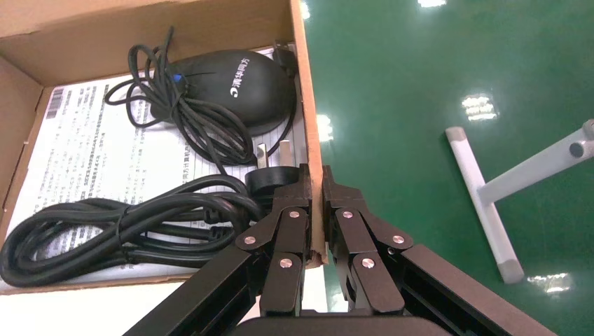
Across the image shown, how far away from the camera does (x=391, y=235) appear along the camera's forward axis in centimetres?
10.2

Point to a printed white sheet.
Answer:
[84, 147]

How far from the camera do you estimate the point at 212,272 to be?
8.6 centimetres

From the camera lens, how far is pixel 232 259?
0.09 metres

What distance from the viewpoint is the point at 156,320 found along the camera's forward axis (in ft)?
0.23

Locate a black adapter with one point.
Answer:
(232, 84)

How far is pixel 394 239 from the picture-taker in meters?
0.10

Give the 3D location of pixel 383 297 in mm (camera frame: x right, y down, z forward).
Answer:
(21, 31, 76)

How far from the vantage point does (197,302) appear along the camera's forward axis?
7.6cm

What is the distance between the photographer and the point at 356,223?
0.11m

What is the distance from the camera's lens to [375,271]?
84 millimetres
